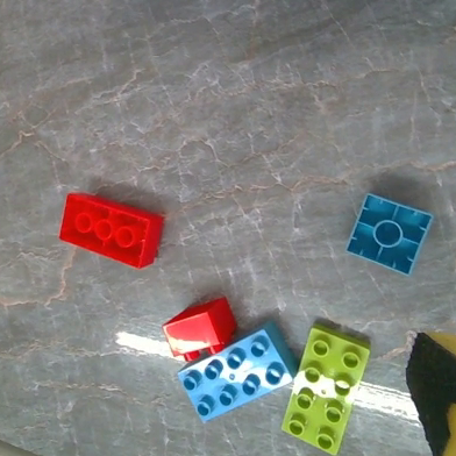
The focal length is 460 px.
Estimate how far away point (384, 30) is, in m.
0.24
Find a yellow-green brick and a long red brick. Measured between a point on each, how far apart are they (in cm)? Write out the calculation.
Yellow-green brick: pixel (325, 390), depth ~ 24.8 cm
Long red brick: pixel (111, 230), depth ~ 28.8 cm
Difference in the image plane ~ 14.9 cm
Depth difference = 28.8 - 24.8 = 4.0 cm
Total distance = sqrt(difference in the image plane**2 + depth difference**2) = sqrt(14.9**2 + 4.0**2) = 15.4 cm
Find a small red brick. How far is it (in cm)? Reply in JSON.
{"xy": [200, 326], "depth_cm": 25.3}
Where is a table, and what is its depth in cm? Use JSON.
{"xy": [155, 83], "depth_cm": 29.8}
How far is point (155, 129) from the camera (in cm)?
29.9
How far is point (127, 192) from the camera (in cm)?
30.7
